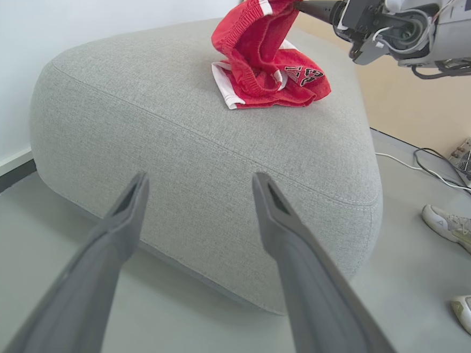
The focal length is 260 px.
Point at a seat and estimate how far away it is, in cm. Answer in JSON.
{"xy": [199, 128], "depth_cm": 33.0}
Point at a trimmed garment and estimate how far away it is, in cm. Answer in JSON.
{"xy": [263, 59], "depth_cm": 36.4}
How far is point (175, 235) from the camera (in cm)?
38.1
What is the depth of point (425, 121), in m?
1.250
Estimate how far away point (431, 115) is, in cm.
123.0
